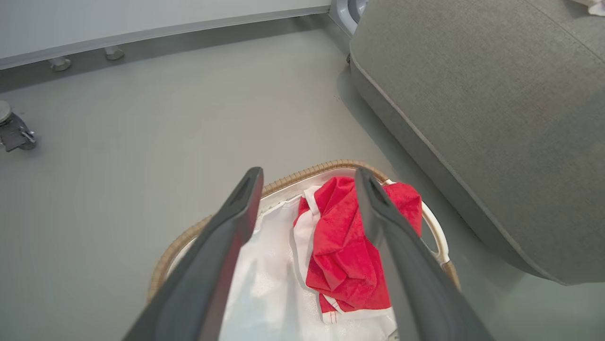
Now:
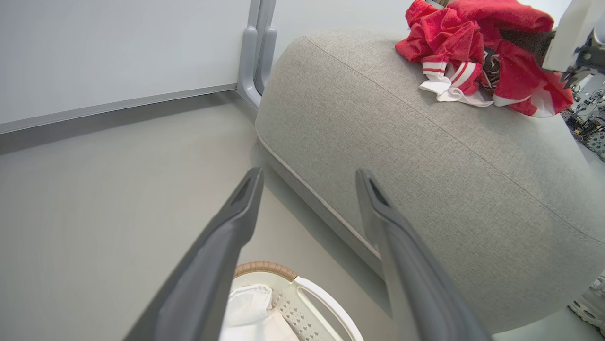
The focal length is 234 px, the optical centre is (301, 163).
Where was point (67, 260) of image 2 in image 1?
[193, 145]
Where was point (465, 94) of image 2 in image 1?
out of view
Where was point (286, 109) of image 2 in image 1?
[392, 23]
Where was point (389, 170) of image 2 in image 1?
[505, 91]
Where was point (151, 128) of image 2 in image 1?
[251, 46]
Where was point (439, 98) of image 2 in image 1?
[590, 11]
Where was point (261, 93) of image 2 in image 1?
[352, 17]
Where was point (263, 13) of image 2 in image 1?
out of view
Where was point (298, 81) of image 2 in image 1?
out of view
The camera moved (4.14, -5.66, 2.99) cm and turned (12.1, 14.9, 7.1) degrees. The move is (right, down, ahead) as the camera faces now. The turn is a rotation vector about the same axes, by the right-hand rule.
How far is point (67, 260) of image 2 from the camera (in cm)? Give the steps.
In image 1: (193, 145)
Lens distortion: too large to triangulate
Estimated depth ≈ 29.6 cm
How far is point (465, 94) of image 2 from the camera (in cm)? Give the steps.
In image 1: out of view, so can't triangulate
Estimated depth ≈ 30.4 cm
